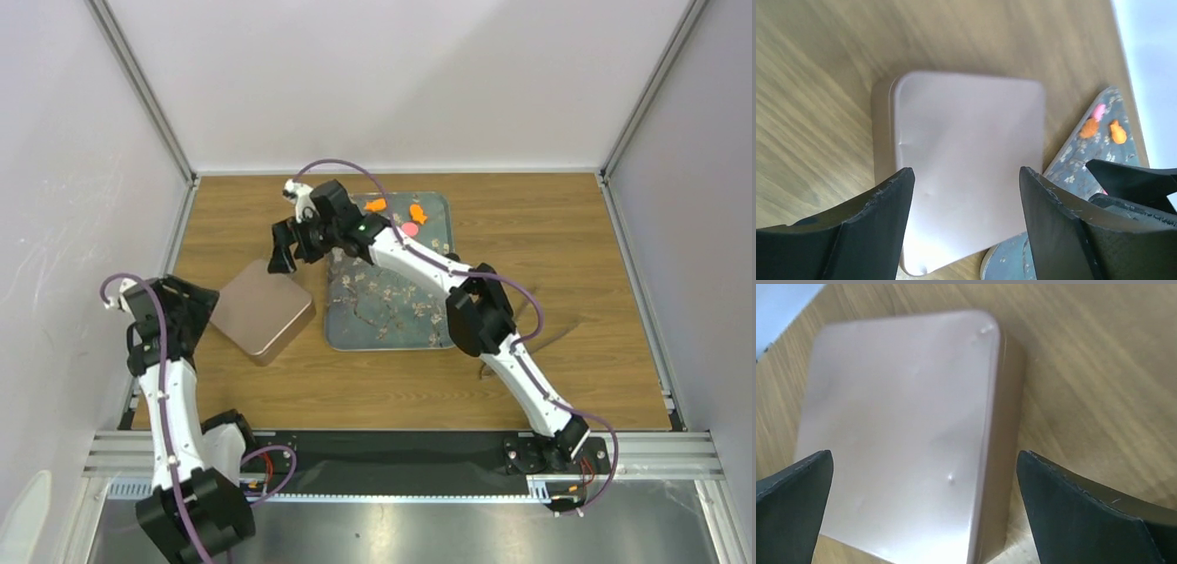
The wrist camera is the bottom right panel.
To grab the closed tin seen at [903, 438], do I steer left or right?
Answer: From what I can see, left.
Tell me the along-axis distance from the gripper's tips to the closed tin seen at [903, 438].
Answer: Looks like 50 millimetres.
